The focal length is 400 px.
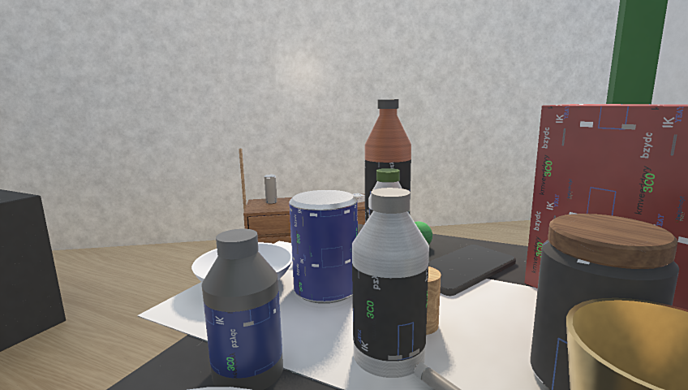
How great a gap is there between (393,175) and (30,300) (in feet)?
6.26

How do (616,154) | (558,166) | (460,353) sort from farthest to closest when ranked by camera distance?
1. (558,166)
2. (616,154)
3. (460,353)

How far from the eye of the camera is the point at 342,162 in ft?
9.45

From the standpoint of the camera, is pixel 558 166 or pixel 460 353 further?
pixel 558 166

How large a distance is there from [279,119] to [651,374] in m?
2.67

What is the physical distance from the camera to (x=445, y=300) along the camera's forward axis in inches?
16.86

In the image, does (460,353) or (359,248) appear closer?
(359,248)

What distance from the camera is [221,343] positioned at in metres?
0.29

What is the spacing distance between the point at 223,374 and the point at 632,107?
0.40 m

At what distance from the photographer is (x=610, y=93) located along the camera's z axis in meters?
1.57

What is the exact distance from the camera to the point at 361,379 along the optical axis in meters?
0.31

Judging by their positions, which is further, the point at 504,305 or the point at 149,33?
the point at 149,33

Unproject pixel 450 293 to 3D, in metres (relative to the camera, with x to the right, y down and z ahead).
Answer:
(0.117, 0.108, 0.435)

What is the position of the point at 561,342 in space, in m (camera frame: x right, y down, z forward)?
(0.151, 0.102, 0.274)

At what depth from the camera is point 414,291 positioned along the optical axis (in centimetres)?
29.8

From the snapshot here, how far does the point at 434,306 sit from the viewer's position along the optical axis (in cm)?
36.3

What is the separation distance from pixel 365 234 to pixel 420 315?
0.08m

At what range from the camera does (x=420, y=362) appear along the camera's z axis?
31.1cm

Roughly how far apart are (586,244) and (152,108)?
9.250 feet

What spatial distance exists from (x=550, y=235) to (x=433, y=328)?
0.14 meters

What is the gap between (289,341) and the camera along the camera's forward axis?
0.36 m

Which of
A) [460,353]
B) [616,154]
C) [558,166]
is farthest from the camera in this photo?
[558,166]

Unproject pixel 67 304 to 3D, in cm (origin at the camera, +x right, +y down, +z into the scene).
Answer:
(-139.3, 55.0, 199.7)
